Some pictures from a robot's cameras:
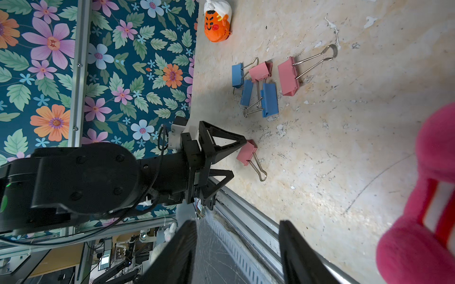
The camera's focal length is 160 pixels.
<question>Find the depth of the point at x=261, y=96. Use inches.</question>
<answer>Approx. 11.8 inches.</answer>
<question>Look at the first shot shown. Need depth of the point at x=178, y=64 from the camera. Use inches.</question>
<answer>Approx. 30.5 inches.</answer>
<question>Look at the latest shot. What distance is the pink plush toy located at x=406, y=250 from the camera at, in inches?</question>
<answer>Approx. 3.7 inches.</answer>
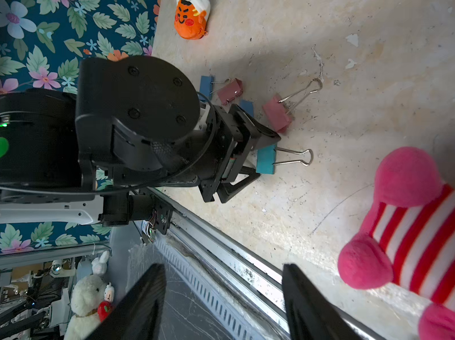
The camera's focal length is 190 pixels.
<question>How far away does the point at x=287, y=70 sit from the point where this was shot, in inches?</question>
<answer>Approx. 11.4 inches.</answer>
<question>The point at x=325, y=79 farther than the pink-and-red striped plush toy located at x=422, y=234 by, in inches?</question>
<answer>Approx. 4.5 inches.</answer>
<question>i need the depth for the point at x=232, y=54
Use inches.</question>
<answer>Approx. 14.7 inches.</answer>
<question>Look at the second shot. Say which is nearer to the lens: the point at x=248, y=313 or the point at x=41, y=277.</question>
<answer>The point at x=248, y=313.</answer>
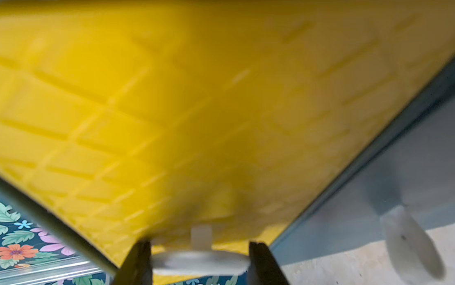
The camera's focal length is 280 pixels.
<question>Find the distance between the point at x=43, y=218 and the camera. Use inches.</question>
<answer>Approx. 2.6 inches.</answer>
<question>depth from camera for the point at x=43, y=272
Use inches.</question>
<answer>Approx. 28.3 inches.</answer>
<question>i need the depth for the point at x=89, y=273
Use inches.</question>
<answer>Approx. 29.4 inches.</answer>
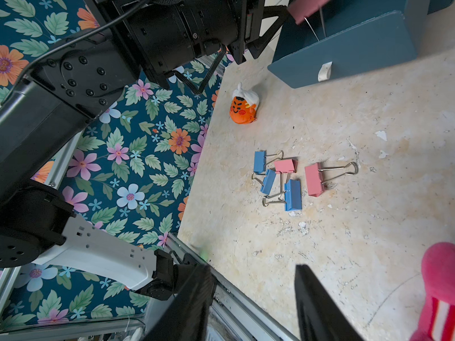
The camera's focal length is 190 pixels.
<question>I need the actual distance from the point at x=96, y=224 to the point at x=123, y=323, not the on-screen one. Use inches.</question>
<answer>Approx. 13.7 inches.</answer>
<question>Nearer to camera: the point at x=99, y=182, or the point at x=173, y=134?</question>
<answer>The point at x=99, y=182.</answer>
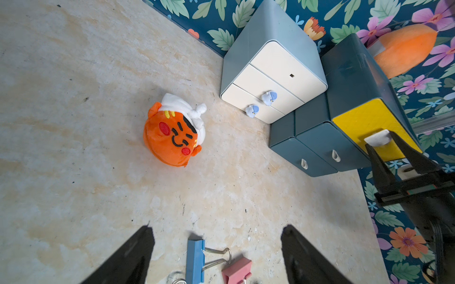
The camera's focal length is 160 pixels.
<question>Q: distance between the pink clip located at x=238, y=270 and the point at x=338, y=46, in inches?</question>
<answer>Approx. 19.4 inches.</answer>
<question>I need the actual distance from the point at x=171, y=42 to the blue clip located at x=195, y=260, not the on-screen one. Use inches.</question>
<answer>Approx. 16.2 inches.</answer>
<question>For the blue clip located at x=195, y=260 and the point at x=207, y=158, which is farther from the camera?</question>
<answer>The point at x=207, y=158.</answer>
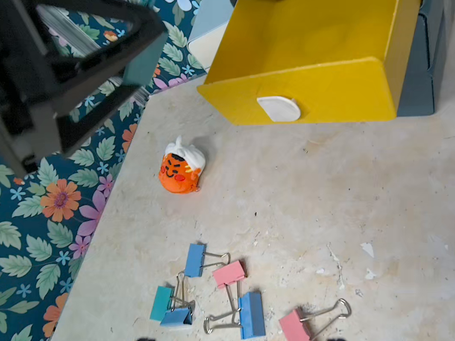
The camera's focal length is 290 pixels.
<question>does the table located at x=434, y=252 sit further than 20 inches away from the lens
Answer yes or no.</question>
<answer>No.</answer>
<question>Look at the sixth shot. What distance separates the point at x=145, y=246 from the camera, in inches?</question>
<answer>Approx. 22.7 inches.</answer>
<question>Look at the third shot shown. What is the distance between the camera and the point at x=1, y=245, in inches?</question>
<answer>Approx. 23.5 inches.</answer>
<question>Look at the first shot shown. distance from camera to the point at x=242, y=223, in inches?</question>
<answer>Approx. 13.6 inches.</answer>
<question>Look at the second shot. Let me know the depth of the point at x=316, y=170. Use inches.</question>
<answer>Approx. 9.9 inches.</answer>
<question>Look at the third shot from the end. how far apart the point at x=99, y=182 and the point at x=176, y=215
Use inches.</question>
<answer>Approx. 11.9 inches.</answer>
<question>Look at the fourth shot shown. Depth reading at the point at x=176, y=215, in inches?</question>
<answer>Approx. 34.1 inches.</answer>
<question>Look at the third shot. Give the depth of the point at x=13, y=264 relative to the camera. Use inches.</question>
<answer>Approx. 26.8 inches.</answer>
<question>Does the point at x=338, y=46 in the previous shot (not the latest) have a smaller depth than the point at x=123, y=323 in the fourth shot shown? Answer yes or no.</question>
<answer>Yes.</answer>
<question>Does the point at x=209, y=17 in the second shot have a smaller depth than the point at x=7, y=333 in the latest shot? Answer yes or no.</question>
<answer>Yes.</answer>
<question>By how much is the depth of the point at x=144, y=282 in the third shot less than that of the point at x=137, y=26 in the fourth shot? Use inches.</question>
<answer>3.2 inches.</answer>
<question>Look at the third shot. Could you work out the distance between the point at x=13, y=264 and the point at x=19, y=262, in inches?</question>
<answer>Approx. 0.7 inches.</answer>
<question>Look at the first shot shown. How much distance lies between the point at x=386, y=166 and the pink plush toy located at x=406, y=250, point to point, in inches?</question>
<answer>Approx. 3.3 inches.</answer>
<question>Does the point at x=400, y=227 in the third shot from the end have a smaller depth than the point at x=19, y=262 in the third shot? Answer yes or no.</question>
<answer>Yes.</answer>
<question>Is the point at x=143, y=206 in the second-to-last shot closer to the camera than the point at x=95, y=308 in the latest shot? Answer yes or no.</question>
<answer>Yes.</answer>
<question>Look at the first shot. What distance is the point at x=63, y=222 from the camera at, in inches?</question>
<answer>Approx. 6.1 inches.</answer>
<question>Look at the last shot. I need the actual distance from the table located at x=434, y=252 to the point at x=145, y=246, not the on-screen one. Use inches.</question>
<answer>Approx. 19.0 inches.</answer>
